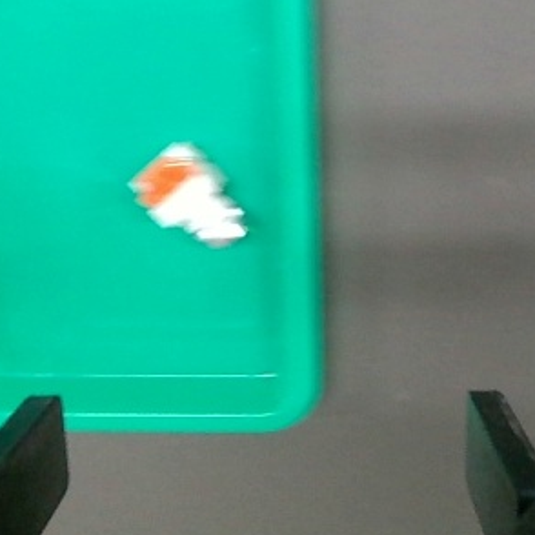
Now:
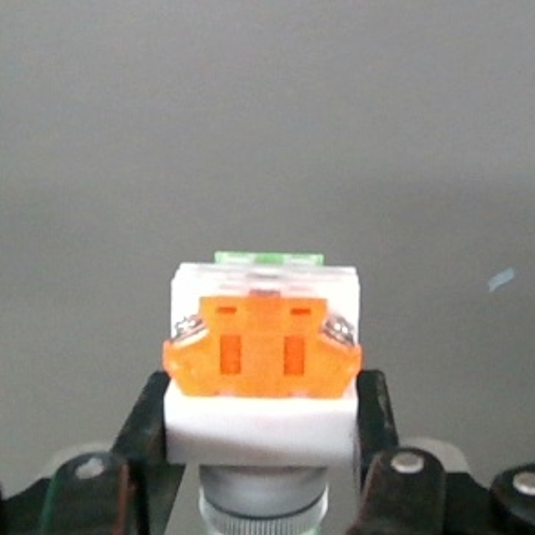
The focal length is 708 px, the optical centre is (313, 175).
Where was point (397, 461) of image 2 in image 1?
on the gripper
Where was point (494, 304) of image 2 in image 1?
out of view
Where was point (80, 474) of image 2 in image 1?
on the gripper
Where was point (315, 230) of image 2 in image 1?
out of view
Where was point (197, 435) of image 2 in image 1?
out of view
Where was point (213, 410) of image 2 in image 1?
out of view
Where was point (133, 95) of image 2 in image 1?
out of view
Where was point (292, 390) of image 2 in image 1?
out of view
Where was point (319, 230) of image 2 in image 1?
out of view
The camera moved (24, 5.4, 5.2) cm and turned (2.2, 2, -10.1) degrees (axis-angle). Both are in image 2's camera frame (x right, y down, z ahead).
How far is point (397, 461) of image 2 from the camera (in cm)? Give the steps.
In image 1: it moves with the camera, so can't triangulate
Estimated depth ≈ 11.8 cm
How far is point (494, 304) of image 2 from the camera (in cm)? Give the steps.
In image 1: out of view, so can't triangulate
Estimated depth ≈ 39.4 cm
